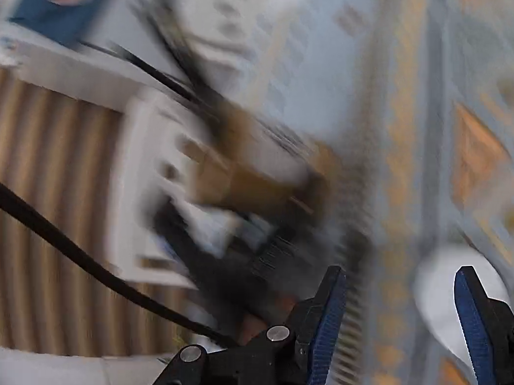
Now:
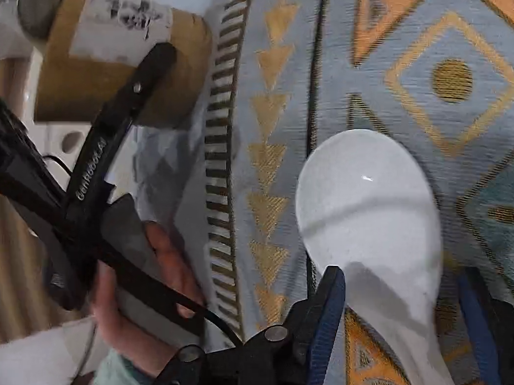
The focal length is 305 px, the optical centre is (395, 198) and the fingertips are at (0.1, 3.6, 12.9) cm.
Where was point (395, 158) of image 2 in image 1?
[482, 266]
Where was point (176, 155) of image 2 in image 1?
[308, 249]
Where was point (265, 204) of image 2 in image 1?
[393, 290]
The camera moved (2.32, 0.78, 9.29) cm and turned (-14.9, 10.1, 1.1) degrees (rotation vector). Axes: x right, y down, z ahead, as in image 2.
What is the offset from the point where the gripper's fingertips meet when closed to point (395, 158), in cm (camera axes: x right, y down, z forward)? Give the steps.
In image 1: (482, 266)
Lens distortion: too large to triangulate
Depth by eye: about 11.9 cm
Right of the camera = (x - centre x) * depth / focal length = (395 - 395) * 11.9 / 305 = 0.0 cm
Down from the camera = (y - centre y) * depth / focal length = (158 - 198) * 11.9 / 305 = -1.6 cm
From the fingertips = (right, down, depth) - fingertips = (0.0, -1.6, 11.9) - (0.1, 3.6, 12.9) = (-0.1, -5.2, -1.0) cm
Between the fingers? no
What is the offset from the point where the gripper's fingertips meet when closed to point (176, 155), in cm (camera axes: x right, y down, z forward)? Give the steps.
In image 1: (308, 249)
Lens distortion: too large to triangulate
Depth by eye: about 18.1 cm
Right of the camera: about -16.2 cm
Down from the camera: about -3.2 cm
From the fingertips = (right, down, depth) - fingertips = (-16.2, -3.2, 18.1) - (0.1, 3.6, 12.9) = (-16.3, -6.8, 5.2) cm
Between the fingers? no
